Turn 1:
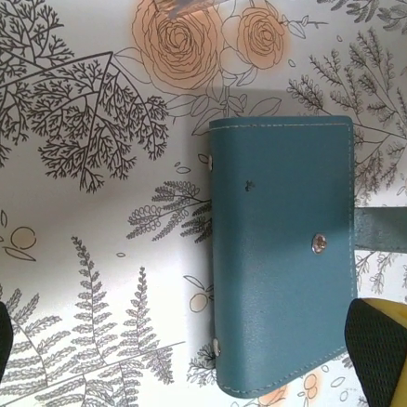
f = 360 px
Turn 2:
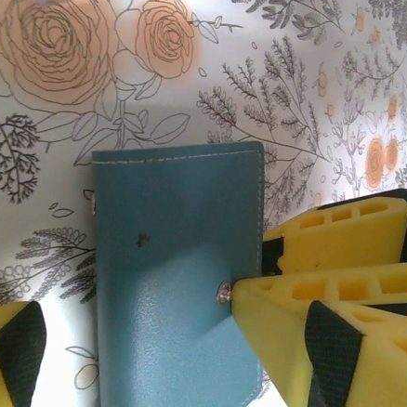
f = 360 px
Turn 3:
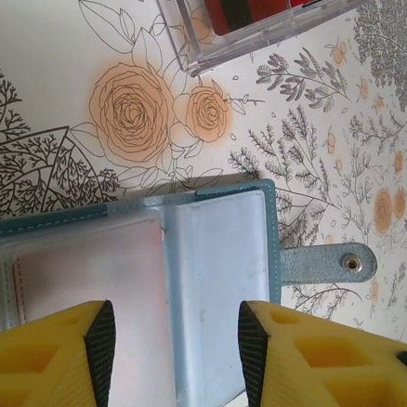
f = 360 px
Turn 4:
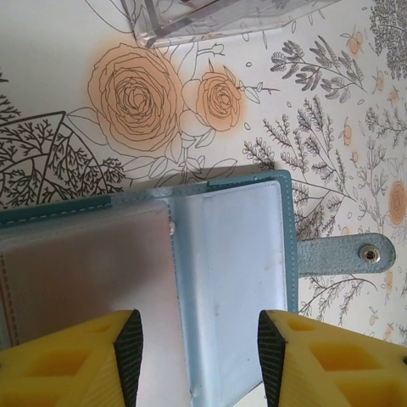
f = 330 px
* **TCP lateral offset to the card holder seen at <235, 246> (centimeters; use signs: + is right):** 1.6
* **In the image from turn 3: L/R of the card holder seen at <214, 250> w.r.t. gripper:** right
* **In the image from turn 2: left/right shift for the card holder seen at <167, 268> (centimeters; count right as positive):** -0.3
